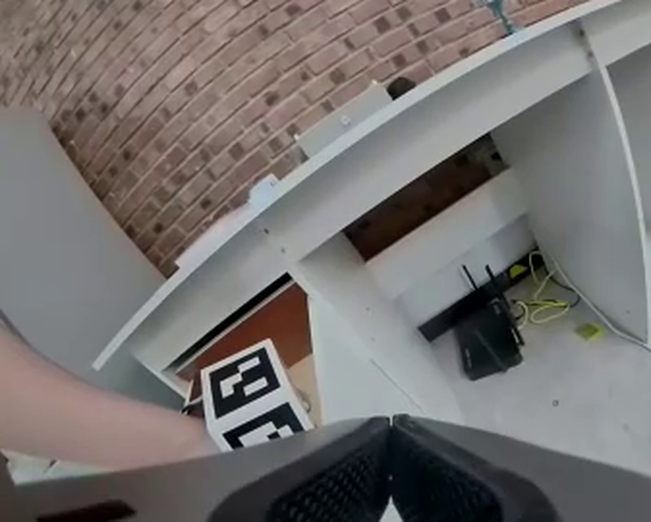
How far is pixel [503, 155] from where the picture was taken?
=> It's roughly 70.0 cm from the lens.
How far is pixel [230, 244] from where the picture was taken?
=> It's roughly 37.1 cm from the lens.
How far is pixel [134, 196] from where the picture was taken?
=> It's roughly 90.2 cm from the lens.
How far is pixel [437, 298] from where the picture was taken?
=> It's roughly 93.6 cm from the lens.
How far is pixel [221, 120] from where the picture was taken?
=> It's roughly 82.1 cm from the lens.
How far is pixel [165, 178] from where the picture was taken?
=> It's roughly 88.2 cm from the lens.
